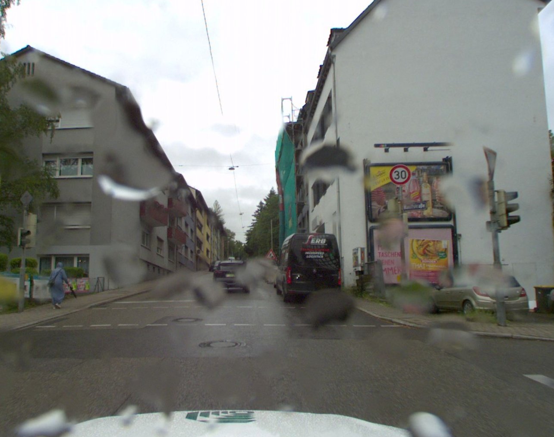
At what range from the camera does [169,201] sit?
37.7 metres

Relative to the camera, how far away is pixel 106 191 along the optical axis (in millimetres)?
21612

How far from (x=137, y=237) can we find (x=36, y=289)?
41.8 feet

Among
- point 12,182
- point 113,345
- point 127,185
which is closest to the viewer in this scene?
point 113,345

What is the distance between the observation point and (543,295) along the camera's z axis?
17663mm

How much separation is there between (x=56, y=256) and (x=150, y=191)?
1077cm

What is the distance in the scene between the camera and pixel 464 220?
21.3 meters

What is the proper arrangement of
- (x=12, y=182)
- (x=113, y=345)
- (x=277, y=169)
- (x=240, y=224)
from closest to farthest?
(x=113, y=345) < (x=12, y=182) < (x=240, y=224) < (x=277, y=169)

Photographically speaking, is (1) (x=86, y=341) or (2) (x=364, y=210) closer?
(1) (x=86, y=341)

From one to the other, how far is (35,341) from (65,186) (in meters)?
16.2

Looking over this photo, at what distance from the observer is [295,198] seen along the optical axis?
3231cm

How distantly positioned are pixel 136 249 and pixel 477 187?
63.4 ft

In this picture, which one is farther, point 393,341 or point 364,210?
point 364,210

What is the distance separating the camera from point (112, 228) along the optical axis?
21.4 m

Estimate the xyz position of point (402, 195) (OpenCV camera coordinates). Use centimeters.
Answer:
(575, -101, 2128)

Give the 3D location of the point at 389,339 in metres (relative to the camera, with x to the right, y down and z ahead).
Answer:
(2.00, 2.21, 7.95)

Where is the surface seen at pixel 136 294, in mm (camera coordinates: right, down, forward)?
(-6994, 3657, 19585)

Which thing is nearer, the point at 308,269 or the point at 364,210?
the point at 308,269

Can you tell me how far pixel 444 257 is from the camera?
67.9ft

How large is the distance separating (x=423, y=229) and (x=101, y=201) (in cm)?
1624

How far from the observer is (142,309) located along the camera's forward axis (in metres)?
12.7

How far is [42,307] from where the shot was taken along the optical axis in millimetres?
13243

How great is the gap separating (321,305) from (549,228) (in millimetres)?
12835
